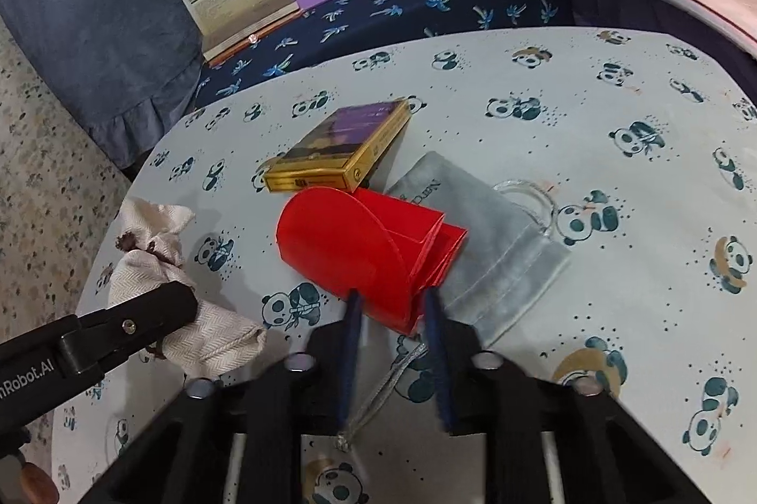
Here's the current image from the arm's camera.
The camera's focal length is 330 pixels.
I'm curious how wide the red folded card is.
A: 0.105 metres
B: 0.048 metres
C: 0.504 metres
D: 0.230 metres
B
Which one is more in the foreground, the gold box or the red folded card?
A: the gold box
B: the red folded card
B
The grey pouch — depth?
A: 0.141 metres
B: 0.301 metres
A
